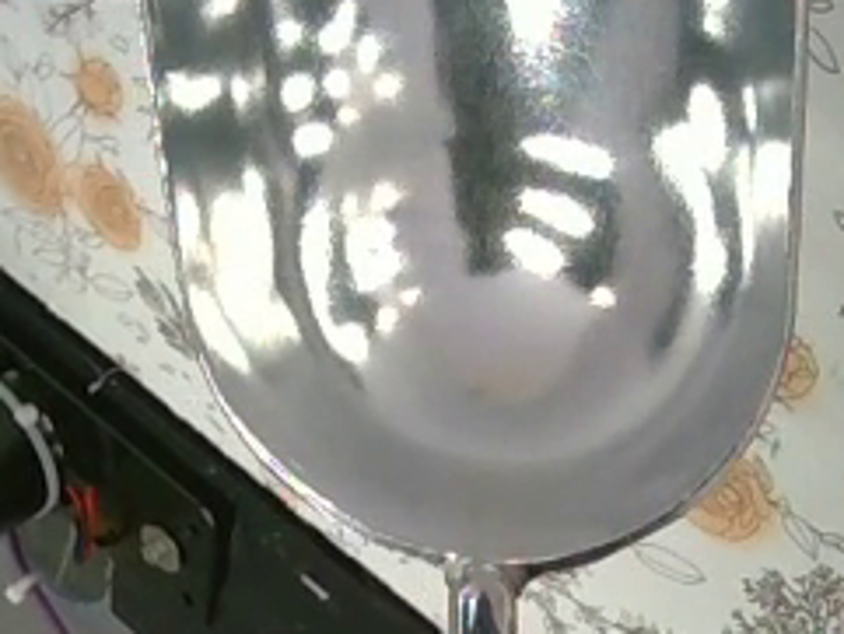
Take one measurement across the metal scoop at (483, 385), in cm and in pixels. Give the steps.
Physical size ≈ 4.9 cm
Edges: (215, 385), (772, 385)
Apparent size = 772 - 215 = 557 px
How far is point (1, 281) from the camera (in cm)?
49.1
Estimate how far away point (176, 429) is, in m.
0.464
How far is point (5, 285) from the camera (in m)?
0.490
